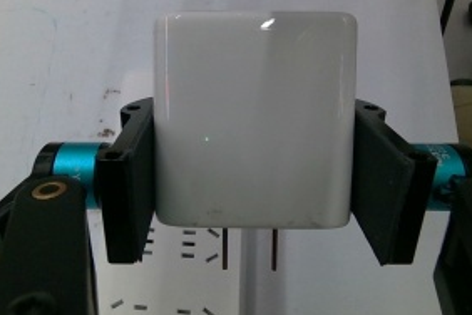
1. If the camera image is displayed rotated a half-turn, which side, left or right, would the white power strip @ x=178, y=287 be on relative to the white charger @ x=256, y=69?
Right.
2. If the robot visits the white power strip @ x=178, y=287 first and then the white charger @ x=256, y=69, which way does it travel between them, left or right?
Right.
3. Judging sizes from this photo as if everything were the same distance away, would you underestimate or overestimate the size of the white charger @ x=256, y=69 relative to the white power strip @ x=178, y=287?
Overestimate.
